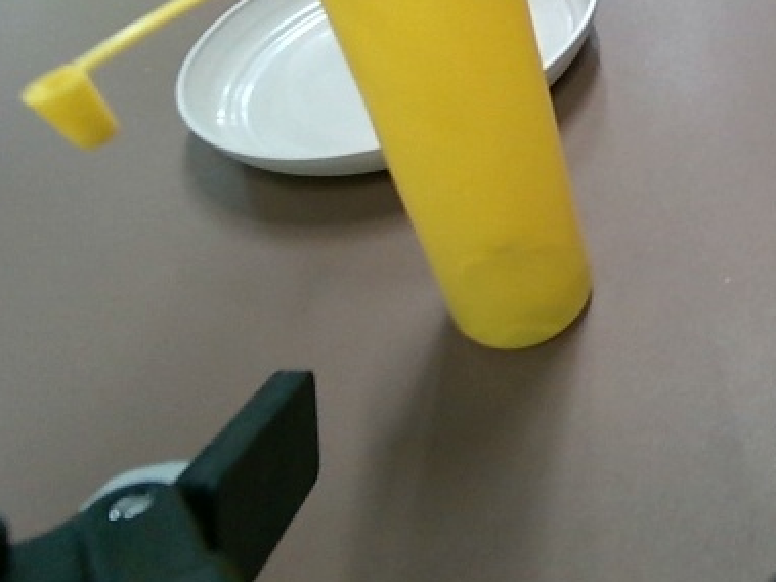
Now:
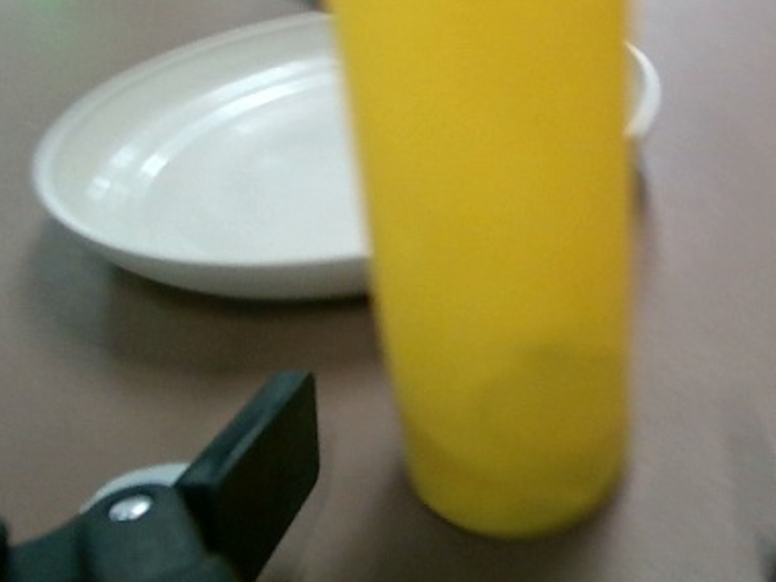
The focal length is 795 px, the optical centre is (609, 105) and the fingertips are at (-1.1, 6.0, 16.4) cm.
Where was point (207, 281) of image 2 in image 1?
[311, 168]
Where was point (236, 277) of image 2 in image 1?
[330, 163]
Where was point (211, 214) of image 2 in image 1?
[300, 120]
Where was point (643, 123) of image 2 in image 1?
[590, 13]
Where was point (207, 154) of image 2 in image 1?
[283, 76]
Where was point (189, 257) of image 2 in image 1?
[294, 154]
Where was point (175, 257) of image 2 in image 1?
[284, 156]
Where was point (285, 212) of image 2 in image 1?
[349, 112]
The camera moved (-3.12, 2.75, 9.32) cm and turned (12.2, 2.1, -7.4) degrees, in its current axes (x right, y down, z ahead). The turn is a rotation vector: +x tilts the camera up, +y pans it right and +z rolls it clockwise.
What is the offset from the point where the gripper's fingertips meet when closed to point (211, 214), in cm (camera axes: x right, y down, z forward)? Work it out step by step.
Match in image 1: (300, 120)
Lens distortion: small
Without the rotation = (300, 120) rotated by (-12.2, -2.1, 7.4) degrees = (248, 250)
Shift in x = 248 - 211 = 37 px
Pixels from centre = 248 - 609 = -361 px
Depth = (focal length * move right - pixels from centre * move ahead) / shift = (795 * (-3.12) - (-361) * 9.32) / 37 = (-2480.4 - (-3364.52)) / 37 = 884.12 / 37 = 23.9 cm
Right of the camera = (x - centre x) * depth / focal length = (211 - 609) * 23.9 / 795 = -12.0 cm
Down from the camera = (y - centre y) * depth / focal length = (214 - 105) * 23.9 / 795 = 3.3 cm
Offset = (right, down, depth) - fingertips = (-12.0, 3.3, 23.9) - (-1.1, 6.0, 16.4) = (-10.9, -2.7, 7.5) cm
Is that point where the fingertips would close? no
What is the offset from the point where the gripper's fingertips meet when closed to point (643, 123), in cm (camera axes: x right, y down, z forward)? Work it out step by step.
Match in image 1: (590, 13)
Lens distortion: small
Without the rotation = (590, 13) rotated by (-12.2, -2.1, 7.4) degrees = (562, 179)
Shift in x = 562 - 643 = -81 px
Pixels from centre = 562 - 609 = -47 px
Depth = (focal length * move right - pixels from centre * move ahead) / shift = (795 * (-3.12) - (-47) * 9.32) / (-81) = (-2480.4 - (-438.04)) / (-81) = -2042.36 / (-81) = 25.2 cm
Right of the camera = (x - centre x) * depth / focal length = (643 - 609) * 25.2 / 795 = 1.1 cm
Down from the camera = (y - centre y) * depth / focal length = (123 - 105) * 25.2 / 795 = 0.6 cm
Offset = (right, down, depth) - fingertips = (1.1, 0.6, 25.2) - (-1.1, 6.0, 16.4) = (2.2, -5.4, 8.8) cm
Is that point where the fingertips would close? no
